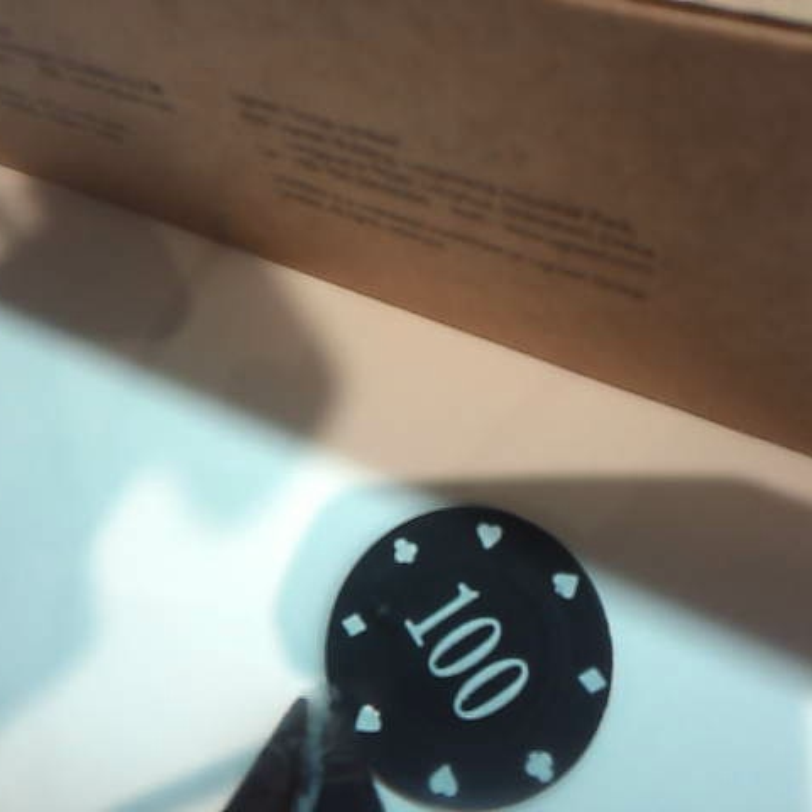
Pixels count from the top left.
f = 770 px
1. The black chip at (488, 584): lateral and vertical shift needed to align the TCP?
Needs 21 millimeters right and 10 millimeters up to point at the black chip.
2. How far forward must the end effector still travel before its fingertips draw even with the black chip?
Close to 10 millimeters.
